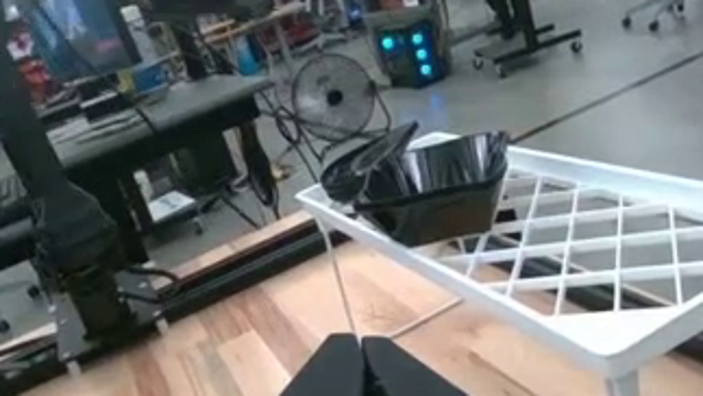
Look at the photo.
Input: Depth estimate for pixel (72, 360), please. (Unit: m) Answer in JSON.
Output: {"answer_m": 0.72}
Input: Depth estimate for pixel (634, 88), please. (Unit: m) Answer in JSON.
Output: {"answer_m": 3.85}
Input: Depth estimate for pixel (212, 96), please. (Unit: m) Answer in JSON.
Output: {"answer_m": 1.35}
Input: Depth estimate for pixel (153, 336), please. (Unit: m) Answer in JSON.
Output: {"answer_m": 0.74}
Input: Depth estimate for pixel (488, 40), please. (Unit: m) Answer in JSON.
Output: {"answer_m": 5.06}
